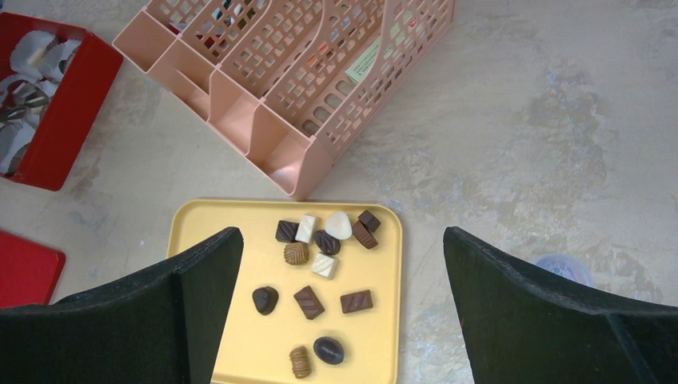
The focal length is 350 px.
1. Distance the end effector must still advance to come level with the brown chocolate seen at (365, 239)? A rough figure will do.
approx. 13 centimetres
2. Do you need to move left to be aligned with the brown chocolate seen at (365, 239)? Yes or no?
no
